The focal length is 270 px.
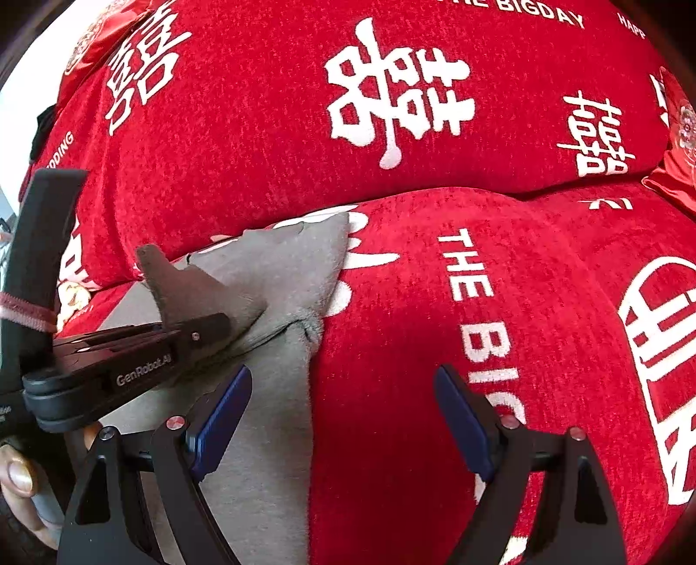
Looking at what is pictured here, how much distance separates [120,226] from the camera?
1.285 ft

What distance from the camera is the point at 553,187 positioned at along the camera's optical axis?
0.930ft

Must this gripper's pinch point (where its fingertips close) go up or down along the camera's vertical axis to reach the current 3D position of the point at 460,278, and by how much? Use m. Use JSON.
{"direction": "up", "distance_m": 0.051}

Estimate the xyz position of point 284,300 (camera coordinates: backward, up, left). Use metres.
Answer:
(-0.221, -0.003, 0.047)

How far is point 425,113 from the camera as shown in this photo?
25.4 centimetres

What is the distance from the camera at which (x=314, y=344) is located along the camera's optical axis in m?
0.180

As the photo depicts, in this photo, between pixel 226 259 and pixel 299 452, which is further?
pixel 226 259

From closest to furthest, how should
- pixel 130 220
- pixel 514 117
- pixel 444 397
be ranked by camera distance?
pixel 444 397, pixel 514 117, pixel 130 220

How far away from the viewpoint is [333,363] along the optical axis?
17.9 cm

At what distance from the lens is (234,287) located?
273 mm

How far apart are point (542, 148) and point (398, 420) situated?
1.267 feet

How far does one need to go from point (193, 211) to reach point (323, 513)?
1.374 ft

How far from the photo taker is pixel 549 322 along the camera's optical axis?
0.151 m

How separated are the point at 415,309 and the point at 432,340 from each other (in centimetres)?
3.2

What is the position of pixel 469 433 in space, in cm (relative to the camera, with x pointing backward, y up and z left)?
(-7.4, -4.6, -4.3)

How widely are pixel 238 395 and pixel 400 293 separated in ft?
0.494

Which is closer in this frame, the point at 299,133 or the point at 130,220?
the point at 299,133

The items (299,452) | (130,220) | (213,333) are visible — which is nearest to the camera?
(299,452)

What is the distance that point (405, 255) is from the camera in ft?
0.812

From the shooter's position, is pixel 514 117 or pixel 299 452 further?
pixel 514 117

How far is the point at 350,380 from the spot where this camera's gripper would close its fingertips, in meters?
0.041

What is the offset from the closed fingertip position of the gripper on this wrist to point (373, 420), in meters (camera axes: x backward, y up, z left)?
(-0.013, -0.035, -0.017)

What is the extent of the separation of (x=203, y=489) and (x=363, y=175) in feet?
1.203

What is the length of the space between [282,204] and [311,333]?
0.801 feet

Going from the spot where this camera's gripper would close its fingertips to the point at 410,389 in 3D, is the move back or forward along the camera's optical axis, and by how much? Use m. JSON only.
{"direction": "forward", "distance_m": 0.021}

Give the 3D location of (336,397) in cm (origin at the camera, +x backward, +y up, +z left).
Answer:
(-16.0, -6.3, 0.3)

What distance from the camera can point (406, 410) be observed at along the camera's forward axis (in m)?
0.142
